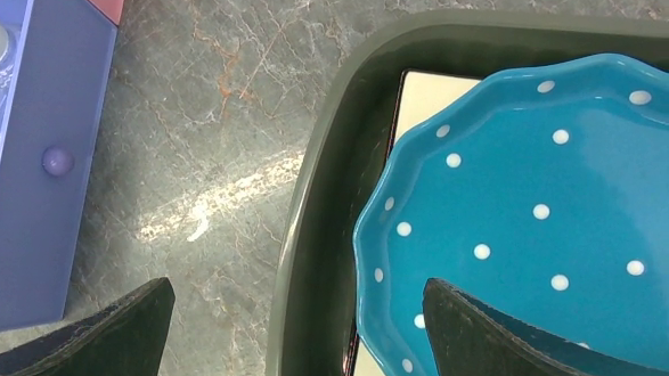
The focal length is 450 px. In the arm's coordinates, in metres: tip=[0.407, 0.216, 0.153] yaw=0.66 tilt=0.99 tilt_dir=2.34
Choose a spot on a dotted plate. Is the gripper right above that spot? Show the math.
Dotted plate: at (525, 195)
Where the gripper would land: (333, 287)
Error right in the picture ≈ 0.100 m
Error up in the picture ≈ 0.044 m
Picture right, in the arm's axes = (cos(yaw), sin(yaw)) = (cos(0.66), sin(0.66)) = (0.790, 0.613)
Picture up, in the arm's axes = (-sin(yaw), cos(yaw)) = (-0.613, 0.790)
Move = error right × picture right + error up × picture up = 0.100 × (0.790, 0.613) + 0.044 × (-0.613, 0.790) = (0.052, 0.096) m
Target = tip + move = (0.407, 0.216) + (0.052, 0.096) = (0.459, 0.312) m
Length of the move = √(0.052² + 0.096²) = 0.109 m
Lined up (within 0.02 m)? 0.109 ≥ 0.02, so no
